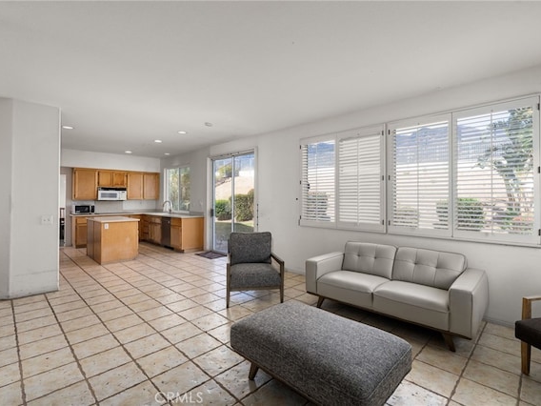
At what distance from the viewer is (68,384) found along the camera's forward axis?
1995 mm

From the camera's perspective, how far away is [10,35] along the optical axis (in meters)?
2.26

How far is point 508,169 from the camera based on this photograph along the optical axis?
2.77m

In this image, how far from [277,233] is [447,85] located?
3.44m

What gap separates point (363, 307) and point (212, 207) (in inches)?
190

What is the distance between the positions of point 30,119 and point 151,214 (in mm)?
4498

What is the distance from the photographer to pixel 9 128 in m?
3.67

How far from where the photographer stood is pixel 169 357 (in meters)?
2.30

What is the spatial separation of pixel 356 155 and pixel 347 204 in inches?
28.8

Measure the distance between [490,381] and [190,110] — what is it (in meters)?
4.43

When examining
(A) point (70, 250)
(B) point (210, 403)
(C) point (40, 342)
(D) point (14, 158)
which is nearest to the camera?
(B) point (210, 403)

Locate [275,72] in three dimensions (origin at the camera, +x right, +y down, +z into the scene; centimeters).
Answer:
(6, -136, 285)

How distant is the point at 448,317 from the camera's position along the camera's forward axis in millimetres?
2363

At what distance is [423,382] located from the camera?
1.99 metres

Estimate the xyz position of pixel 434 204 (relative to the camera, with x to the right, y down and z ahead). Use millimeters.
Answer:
(1985, 16, 3255)

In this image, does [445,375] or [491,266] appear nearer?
[445,375]

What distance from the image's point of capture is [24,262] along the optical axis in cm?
377

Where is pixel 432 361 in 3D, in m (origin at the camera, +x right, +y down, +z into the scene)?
(1.35, 1.32, 2.25)

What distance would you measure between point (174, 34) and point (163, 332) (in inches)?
106

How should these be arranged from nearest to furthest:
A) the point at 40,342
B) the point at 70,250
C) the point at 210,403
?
the point at 210,403, the point at 40,342, the point at 70,250

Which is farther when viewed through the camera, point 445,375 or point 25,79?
point 25,79

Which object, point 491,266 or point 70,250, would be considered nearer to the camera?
point 491,266

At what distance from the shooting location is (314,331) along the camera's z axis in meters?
1.86
